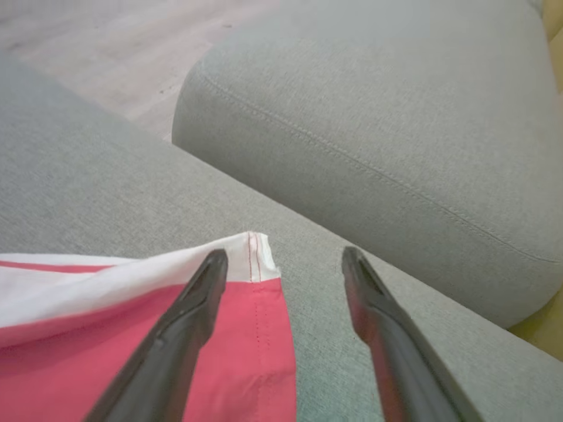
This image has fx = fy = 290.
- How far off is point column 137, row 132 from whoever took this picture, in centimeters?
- 25.0cm
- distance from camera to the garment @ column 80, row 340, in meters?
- 0.119m
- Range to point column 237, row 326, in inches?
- 5.4in
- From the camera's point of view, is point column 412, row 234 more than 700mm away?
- no
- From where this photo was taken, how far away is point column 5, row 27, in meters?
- 0.896m
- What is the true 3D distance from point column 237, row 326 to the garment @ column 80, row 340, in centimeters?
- 6.8cm
